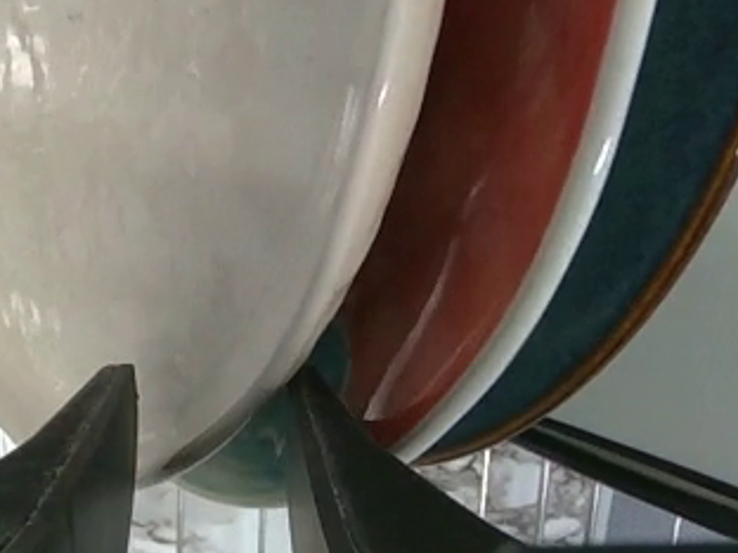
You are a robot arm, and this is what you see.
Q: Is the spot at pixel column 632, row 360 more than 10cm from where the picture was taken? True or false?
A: true
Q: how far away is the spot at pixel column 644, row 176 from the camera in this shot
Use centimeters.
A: 12.9cm
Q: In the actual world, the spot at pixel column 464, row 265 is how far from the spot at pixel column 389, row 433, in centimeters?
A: 2.7cm
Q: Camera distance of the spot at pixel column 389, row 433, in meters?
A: 0.133m
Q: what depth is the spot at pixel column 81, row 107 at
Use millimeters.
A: 173mm
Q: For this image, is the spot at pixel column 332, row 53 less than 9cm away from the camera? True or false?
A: false
